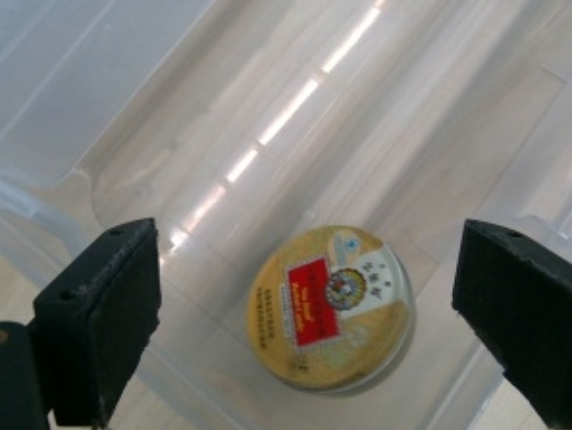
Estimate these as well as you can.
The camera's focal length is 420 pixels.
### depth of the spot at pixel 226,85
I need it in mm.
236mm

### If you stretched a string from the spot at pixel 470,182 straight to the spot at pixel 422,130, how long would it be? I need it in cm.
3.7cm

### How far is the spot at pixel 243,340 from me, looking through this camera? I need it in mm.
209mm

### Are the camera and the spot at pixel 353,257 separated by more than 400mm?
no

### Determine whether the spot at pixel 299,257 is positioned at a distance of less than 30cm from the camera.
yes

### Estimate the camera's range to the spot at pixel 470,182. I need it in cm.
22.1cm

